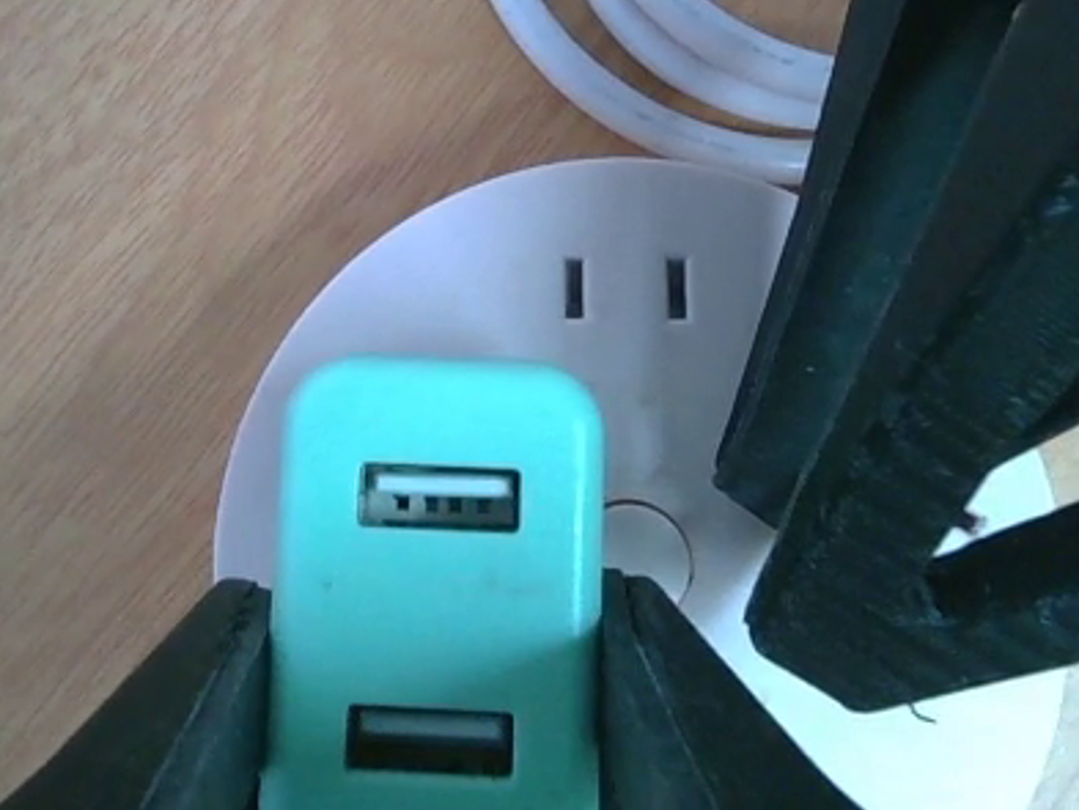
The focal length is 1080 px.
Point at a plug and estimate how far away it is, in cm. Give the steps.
Location: (440, 523)
Endpoints: (272, 621), (595, 630)
Size in pixels = √((595 - 272)² + (630 - 621)²) = 323 px
Real size ≈ 2.5 cm
Depth = focal length × real size / size in pixels = 1080 × 2.5 / 323 = 8.4 cm
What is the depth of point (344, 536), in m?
0.08
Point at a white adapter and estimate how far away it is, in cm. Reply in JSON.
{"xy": [616, 270], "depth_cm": 13.5}
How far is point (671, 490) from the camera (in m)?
0.13
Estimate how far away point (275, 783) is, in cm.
8.0
